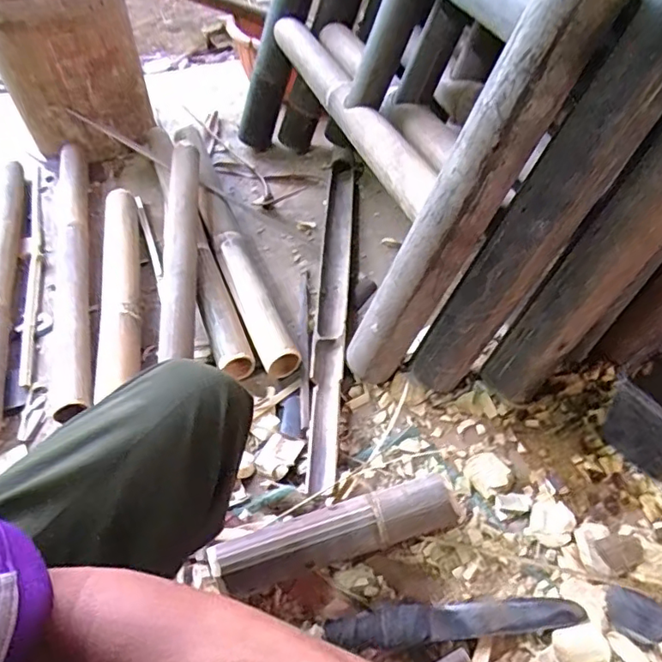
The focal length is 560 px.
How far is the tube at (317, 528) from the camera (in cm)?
59.9
